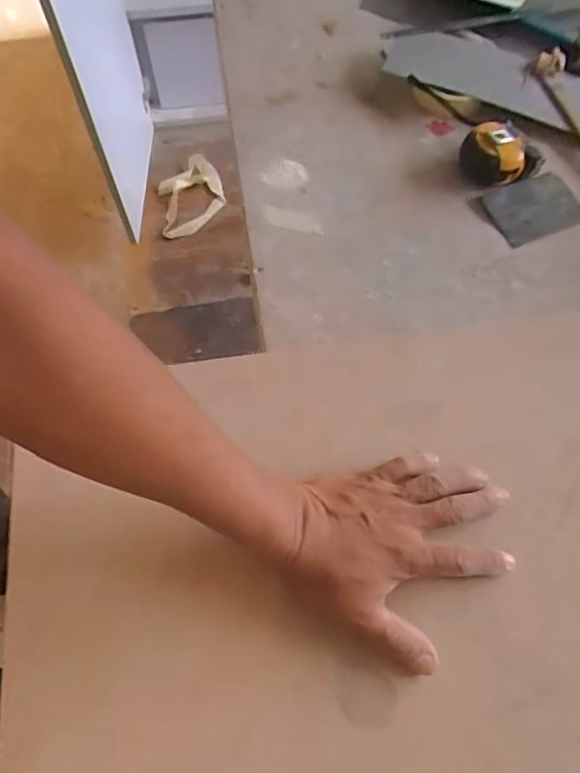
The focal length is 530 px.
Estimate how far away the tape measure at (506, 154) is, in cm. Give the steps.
Edge pixels: (458, 157), (543, 158)
Actual size ≈ 9.8 cm
Apparent size = √((543 - 458)² + (158 - 157)²) = 85 px
Depth = focal length · actual size / apparent size = 530 · 9.8 / 85 = 61.1 cm
